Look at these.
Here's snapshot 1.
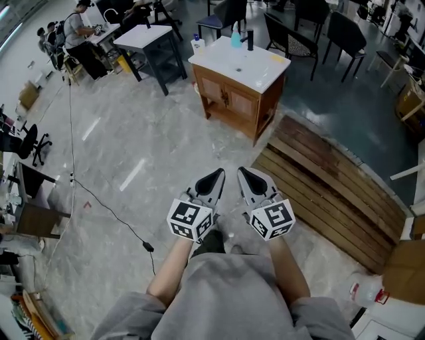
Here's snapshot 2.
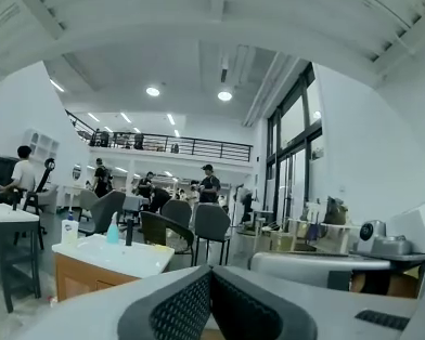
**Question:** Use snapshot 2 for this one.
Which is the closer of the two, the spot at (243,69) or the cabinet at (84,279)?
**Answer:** cabinet at (84,279)

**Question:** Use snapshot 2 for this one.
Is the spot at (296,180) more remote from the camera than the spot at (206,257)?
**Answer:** yes

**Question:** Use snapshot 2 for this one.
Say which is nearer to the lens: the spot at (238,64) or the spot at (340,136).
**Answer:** spot at (340,136)

